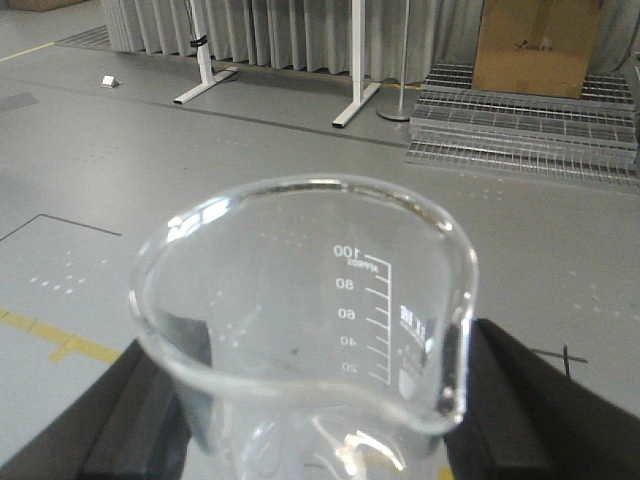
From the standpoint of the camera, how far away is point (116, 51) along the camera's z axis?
3956mm

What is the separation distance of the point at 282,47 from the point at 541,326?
2.538 m

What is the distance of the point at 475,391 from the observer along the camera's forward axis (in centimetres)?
11.0

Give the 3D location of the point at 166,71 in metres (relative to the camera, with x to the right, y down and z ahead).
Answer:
(-1.076, -1.073, 3.512)

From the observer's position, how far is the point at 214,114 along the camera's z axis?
2840mm

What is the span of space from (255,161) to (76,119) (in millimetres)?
1222

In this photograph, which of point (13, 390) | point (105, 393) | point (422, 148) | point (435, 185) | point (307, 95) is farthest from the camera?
point (307, 95)

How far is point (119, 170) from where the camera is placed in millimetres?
2325

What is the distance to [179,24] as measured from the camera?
141.50 inches

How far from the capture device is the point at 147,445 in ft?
0.314

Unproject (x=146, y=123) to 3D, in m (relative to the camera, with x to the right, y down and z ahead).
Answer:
(-0.960, -0.555, 2.766)

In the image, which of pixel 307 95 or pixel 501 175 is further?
pixel 307 95

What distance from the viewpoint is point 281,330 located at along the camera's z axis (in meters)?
0.155

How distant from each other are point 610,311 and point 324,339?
160.8 centimetres

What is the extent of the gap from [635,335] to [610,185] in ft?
2.870

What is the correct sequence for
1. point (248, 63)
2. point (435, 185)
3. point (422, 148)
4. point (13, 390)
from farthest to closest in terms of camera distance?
point (248, 63) → point (422, 148) → point (435, 185) → point (13, 390)

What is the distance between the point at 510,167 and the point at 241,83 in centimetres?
185.0

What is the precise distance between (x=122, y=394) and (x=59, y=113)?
3.271m

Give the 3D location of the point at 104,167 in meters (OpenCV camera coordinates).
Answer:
(-1.013, -0.262, 2.349)

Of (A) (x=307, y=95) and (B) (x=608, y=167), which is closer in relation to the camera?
(B) (x=608, y=167)

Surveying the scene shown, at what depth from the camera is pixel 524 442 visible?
9.5 centimetres

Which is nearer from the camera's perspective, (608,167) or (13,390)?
(13,390)

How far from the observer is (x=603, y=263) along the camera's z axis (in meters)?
1.677
